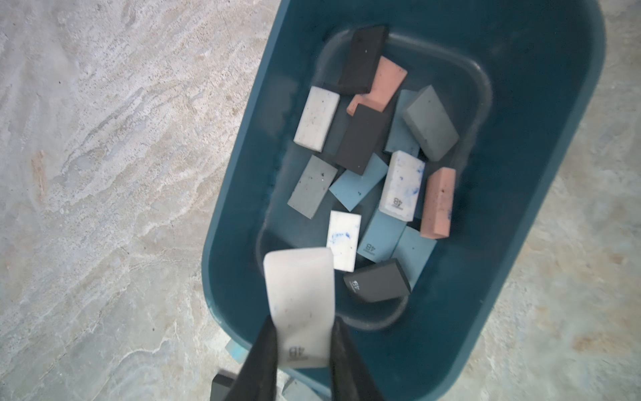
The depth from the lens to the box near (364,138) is 16.6 cm.
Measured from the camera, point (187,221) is 22.2 cm away.
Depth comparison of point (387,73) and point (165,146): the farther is point (165,146).
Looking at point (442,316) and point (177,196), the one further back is point (177,196).
